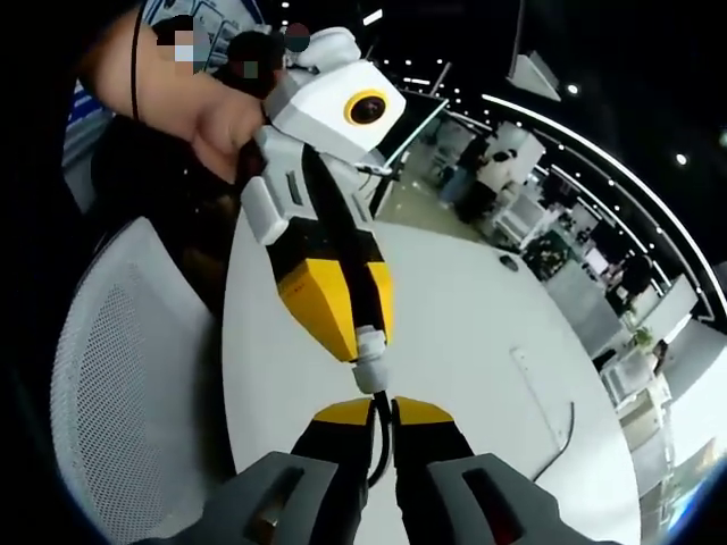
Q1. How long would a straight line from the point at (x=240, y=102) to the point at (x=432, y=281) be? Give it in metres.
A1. 0.523

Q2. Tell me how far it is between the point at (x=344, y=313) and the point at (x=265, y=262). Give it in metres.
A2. 0.346

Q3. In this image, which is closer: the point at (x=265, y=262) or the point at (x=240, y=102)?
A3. point at (x=240, y=102)

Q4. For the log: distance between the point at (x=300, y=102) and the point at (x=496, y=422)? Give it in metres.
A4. 0.494

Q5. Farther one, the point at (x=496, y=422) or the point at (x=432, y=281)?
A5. point at (x=432, y=281)

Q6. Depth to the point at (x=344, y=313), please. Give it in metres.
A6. 0.102

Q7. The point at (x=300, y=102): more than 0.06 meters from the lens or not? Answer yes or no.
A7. Yes

